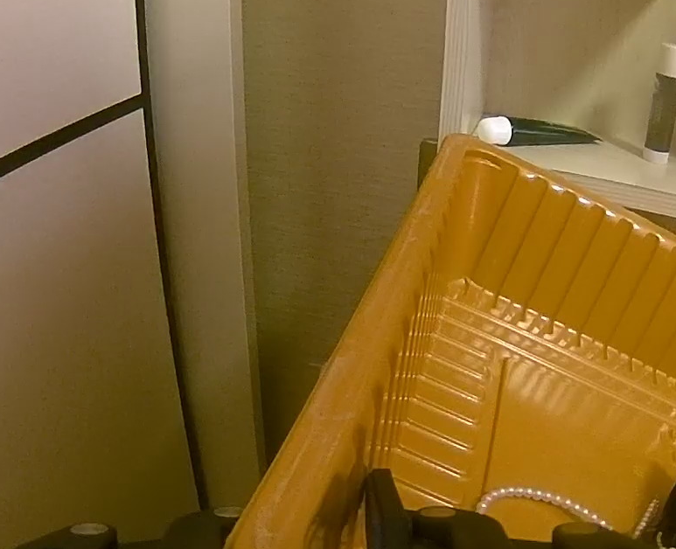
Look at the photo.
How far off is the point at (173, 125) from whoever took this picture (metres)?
0.449 m

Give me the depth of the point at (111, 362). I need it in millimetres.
455 mm

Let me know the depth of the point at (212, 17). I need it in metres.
0.406 m

